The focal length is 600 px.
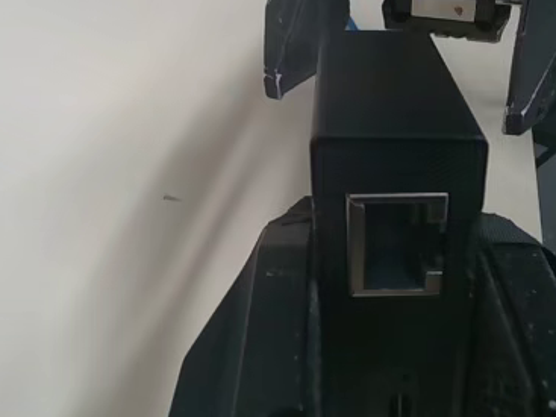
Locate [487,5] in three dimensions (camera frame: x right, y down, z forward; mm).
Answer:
(58, -57, 159)

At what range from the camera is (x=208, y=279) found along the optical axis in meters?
0.209

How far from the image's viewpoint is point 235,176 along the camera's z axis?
250mm

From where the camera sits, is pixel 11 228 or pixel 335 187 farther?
pixel 11 228

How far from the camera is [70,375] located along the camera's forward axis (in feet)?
0.561

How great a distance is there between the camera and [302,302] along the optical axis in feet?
0.231

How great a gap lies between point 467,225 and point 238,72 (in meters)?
0.249

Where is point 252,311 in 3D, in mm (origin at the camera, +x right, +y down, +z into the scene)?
(-3, 12, 69)

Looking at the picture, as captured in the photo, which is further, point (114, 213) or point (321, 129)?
point (114, 213)

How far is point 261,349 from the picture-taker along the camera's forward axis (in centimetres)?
6.5

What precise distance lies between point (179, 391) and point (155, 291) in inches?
5.38

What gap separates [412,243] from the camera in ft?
0.247

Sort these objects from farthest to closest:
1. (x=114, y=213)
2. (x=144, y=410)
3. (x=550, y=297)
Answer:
(x=114, y=213)
(x=144, y=410)
(x=550, y=297)

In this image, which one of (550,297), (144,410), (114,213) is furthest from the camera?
(114,213)

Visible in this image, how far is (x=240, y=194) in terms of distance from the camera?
243 millimetres

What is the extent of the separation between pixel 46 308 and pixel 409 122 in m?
0.142

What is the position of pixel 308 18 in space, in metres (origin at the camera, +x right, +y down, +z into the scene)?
(0.007, -0.043, 0.132)

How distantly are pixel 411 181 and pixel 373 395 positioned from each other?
3.1cm

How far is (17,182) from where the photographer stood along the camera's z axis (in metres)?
0.211

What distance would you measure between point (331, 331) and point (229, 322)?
0.016 m

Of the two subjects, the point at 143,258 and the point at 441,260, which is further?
the point at 143,258

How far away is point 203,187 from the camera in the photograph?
0.240 m

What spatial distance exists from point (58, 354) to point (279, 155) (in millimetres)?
130
